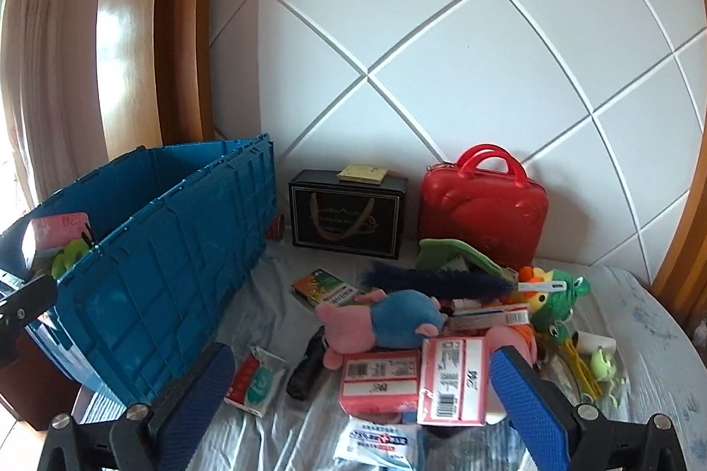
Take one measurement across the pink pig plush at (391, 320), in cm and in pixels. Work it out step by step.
Physical size ≈ 17.8 cm
Endpoints: (325, 337), (438, 309)
Apparent size = sqrt((438 - 325)^2 + (337 - 309)^2) = 116 px
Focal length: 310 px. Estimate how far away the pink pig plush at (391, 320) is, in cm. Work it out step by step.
Distance from the camera = focal length * physical size / apparent size = 310 * 17.8 / 116 = 47.6 cm
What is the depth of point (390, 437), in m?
0.366
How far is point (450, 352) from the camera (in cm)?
38.0
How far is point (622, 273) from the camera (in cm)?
73.6
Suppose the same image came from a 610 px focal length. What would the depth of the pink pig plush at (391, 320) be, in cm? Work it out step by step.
Distance from the camera = focal length * physical size / apparent size = 610 * 17.8 / 116 = 93.6 cm
